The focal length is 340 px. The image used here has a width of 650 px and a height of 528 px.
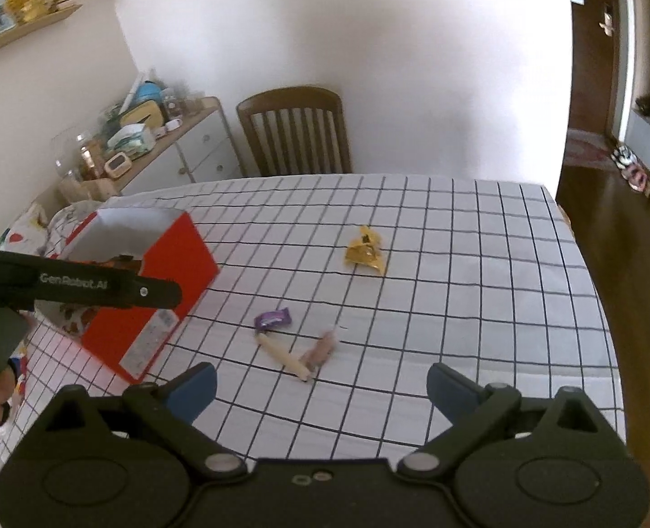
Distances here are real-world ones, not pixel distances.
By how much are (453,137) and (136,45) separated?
4.216 ft

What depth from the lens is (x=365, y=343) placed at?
0.325 m

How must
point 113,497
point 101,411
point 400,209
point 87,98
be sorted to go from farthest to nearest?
point 87,98
point 400,209
point 101,411
point 113,497

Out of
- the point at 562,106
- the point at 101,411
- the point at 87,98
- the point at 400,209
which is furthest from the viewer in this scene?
the point at 87,98

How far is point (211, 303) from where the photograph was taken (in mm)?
410

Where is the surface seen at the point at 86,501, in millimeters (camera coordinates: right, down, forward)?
(-40, 38, 34)

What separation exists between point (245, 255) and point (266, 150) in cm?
89.5

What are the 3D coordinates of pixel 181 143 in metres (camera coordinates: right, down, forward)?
(-0.469, -0.400, 0.986)

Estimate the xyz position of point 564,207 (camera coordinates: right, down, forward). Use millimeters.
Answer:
(1277, -325, 1451)

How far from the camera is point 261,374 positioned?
0.321 metres

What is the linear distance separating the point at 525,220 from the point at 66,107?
1.331 metres

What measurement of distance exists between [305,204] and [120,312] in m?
0.317

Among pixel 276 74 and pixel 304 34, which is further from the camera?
pixel 276 74

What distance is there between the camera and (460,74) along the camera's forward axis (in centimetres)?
86.9

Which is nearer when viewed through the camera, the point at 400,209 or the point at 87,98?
the point at 400,209

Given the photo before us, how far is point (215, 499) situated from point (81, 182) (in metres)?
0.959

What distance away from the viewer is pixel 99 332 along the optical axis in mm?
286

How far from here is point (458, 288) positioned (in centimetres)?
34.8

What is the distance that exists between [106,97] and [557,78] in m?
1.565

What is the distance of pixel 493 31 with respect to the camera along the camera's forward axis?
729 mm

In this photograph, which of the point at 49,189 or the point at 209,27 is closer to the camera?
the point at 49,189

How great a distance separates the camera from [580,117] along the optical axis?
1887 mm

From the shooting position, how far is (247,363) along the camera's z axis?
13.19 inches
